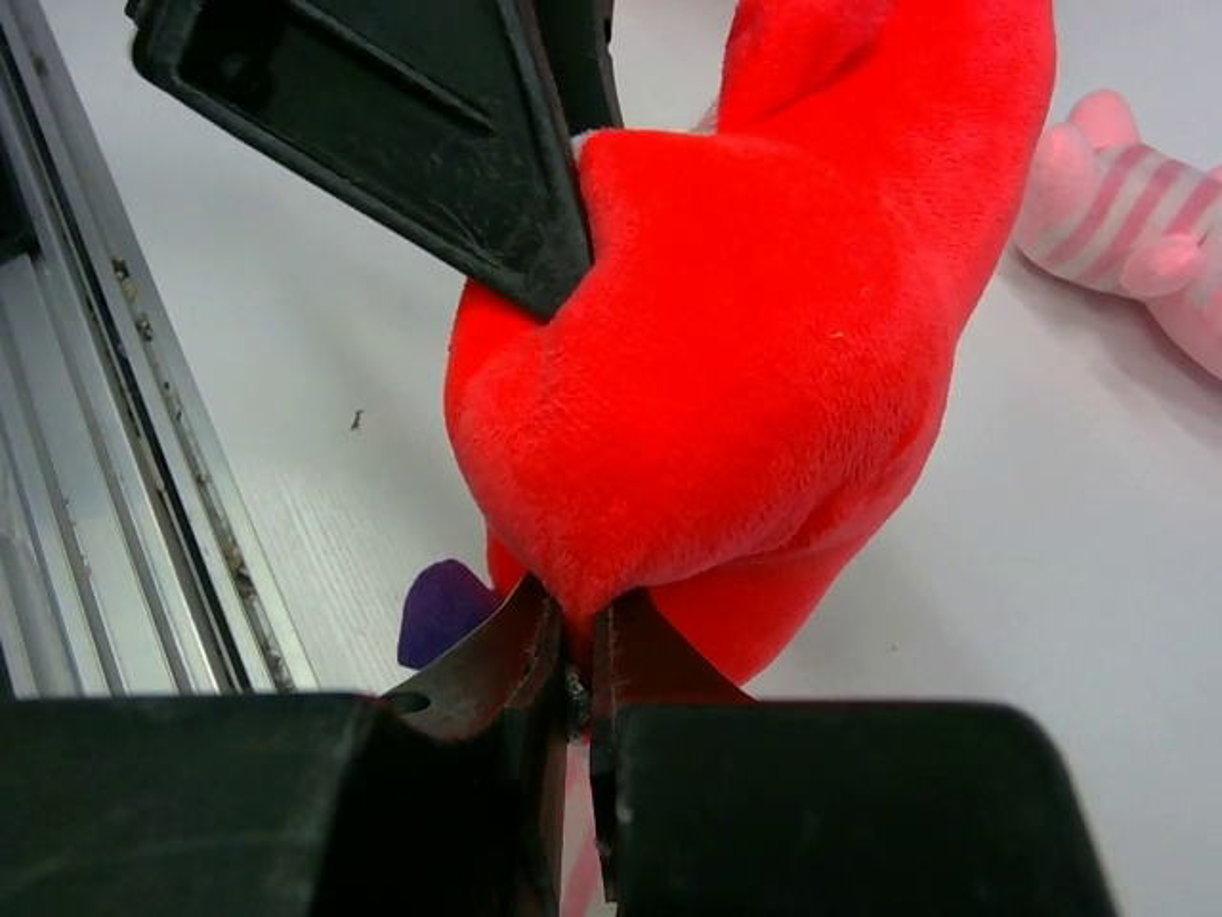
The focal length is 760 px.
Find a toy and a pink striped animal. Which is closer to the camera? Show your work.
Toy: at (718, 419), depth ≈ 11.6 cm
Pink striped animal: at (1117, 218), depth ≈ 35.5 cm
Depths: 11.6 < 35.5
Answer: toy
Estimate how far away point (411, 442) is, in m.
0.40
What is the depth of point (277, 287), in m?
0.44
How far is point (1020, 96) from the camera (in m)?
0.14
